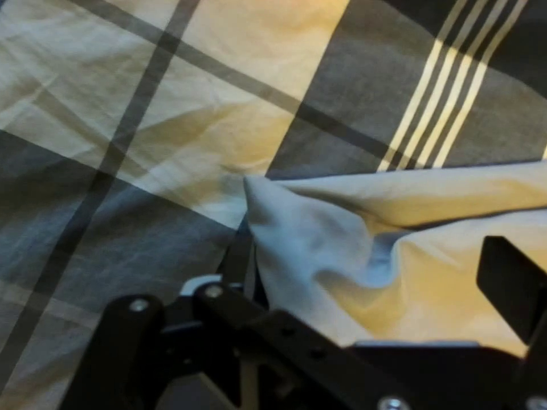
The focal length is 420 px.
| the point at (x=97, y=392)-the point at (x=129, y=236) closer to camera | The point at (x=97, y=392). |
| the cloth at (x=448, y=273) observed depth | 23.3 centimetres. |
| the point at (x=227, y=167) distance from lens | 23.9 centimetres. |
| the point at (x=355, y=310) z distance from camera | 21.5 centimetres. |
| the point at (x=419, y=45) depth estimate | 25.3 centimetres. |
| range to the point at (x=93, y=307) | 23.5 centimetres. |
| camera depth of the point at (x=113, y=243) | 23.6 centimetres. |
